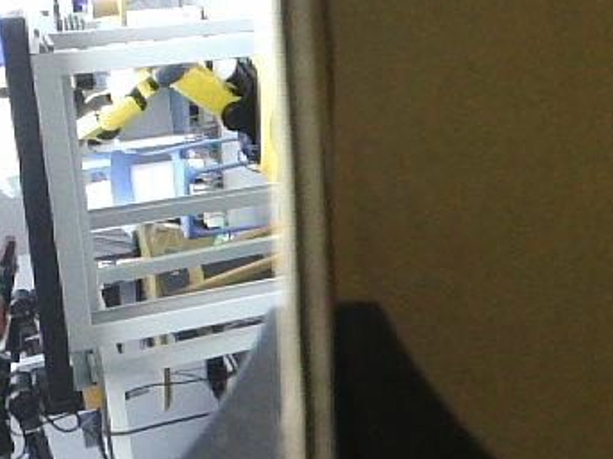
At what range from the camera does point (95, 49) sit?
1.728 m

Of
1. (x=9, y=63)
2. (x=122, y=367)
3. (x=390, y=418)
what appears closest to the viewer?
(x=390, y=418)

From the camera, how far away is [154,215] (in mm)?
2541

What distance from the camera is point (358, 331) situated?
0.108 m

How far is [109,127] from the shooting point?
3705 mm

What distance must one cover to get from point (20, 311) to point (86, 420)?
276 millimetres

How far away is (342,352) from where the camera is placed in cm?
10.3

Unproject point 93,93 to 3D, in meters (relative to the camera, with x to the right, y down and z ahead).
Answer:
(-0.897, -0.574, 3.705)

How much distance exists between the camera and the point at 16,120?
1.670 meters

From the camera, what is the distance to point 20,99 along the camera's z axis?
166.8 centimetres

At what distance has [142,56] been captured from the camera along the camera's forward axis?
176.7cm

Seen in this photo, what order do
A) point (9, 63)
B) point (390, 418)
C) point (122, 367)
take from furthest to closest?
point (122, 367) > point (9, 63) > point (390, 418)

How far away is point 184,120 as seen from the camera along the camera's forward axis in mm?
4611

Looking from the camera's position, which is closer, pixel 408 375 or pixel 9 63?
pixel 408 375

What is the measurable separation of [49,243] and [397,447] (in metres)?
1.734

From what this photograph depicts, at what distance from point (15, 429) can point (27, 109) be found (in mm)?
663

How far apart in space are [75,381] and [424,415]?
6.005ft

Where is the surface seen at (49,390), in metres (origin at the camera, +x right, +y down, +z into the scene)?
(-0.507, 0.314, 1.804)

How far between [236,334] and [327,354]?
1.957 m

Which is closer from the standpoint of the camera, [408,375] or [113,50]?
[408,375]

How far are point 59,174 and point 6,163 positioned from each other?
967 mm

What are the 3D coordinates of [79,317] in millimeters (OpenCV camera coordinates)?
(-452, 172, 1801)

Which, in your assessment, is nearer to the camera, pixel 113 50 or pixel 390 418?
pixel 390 418
